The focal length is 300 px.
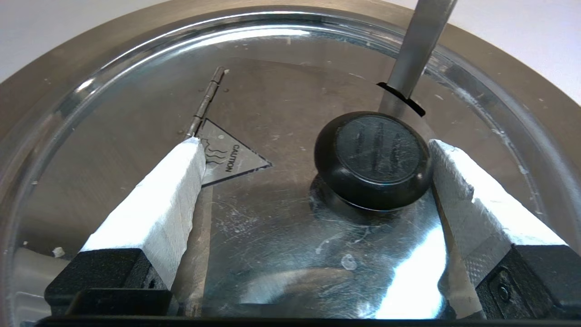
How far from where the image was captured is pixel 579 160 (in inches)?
5.10

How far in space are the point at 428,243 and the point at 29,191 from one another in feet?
0.527

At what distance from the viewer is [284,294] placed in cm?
10.2

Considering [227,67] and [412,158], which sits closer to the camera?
[412,158]

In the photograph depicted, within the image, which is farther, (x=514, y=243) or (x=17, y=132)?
(x=17, y=132)

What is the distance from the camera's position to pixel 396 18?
190 millimetres

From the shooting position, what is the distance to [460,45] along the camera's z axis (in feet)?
0.577

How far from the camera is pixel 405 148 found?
0.108 meters

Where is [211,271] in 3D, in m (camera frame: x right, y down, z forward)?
(-0.029, 0.038, 0.108)

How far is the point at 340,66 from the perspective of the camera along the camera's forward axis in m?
0.171

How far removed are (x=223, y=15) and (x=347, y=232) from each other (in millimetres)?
157

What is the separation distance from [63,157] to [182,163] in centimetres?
6.7

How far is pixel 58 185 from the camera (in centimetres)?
12.3

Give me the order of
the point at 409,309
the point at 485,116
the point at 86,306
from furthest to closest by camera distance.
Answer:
the point at 485,116
the point at 409,309
the point at 86,306

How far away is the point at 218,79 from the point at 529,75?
0.567 feet

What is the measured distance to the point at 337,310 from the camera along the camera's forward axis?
0.100m

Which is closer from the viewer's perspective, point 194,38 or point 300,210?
point 300,210

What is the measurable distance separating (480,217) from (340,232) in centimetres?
4.8

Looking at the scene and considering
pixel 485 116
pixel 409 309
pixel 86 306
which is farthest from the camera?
pixel 485 116

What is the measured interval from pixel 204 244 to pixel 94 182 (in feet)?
0.189

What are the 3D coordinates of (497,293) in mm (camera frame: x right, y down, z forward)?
(56, 34, 80)

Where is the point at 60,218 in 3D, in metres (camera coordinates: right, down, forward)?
(-0.091, 0.020, 0.115)

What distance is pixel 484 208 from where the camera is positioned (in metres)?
0.087
